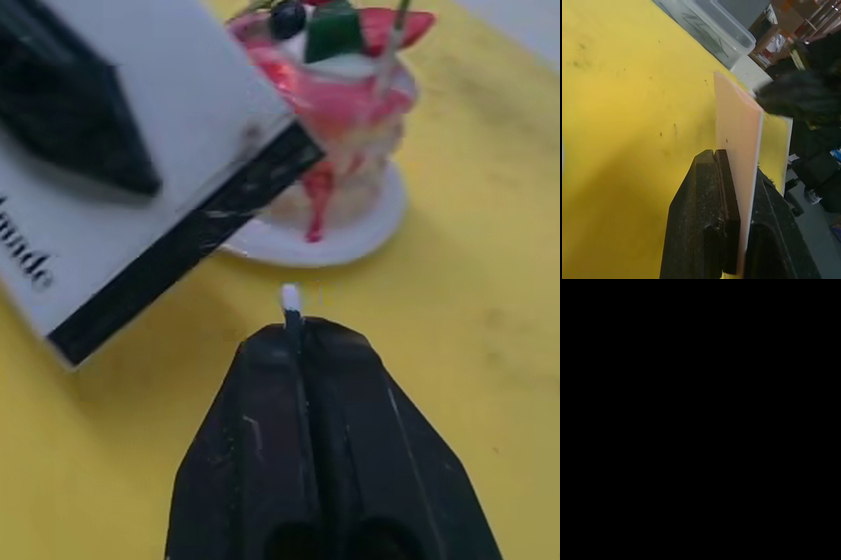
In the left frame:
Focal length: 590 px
Query: What distance is the point at [16, 141] from the camera at in inches?
Result: 5.6 inches
Query: Compute the depth difference, the point at [289, 253] minus the point at [112, 33]. (in inches)
Result: 3.5 inches
Query: Distance of the point at [289, 253] relative to the point at [43, 124] in inches?
Result: 4.4 inches
Query: Say which is nearer to the lens: the point at [43, 124] or the point at [358, 280].
Result: the point at [43, 124]
